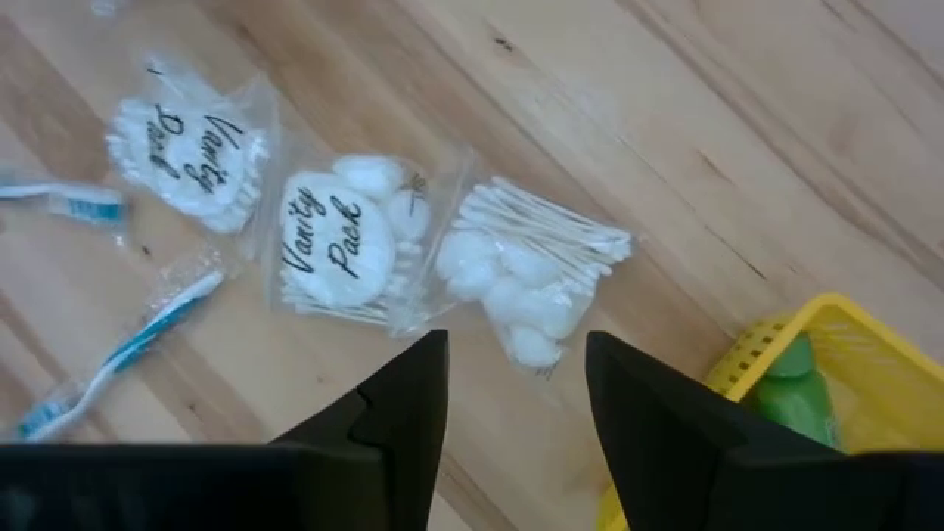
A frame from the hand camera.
1. If the photo were rotated 180 degrees, would the white packet at (192, 140) be to the left or right of the green bottle at (791, 400)?
right
2. Which side of the green bottle at (791, 400) would I tap, right or left as seen in the image, to move it closer to the white packet at (192, 140)?
right
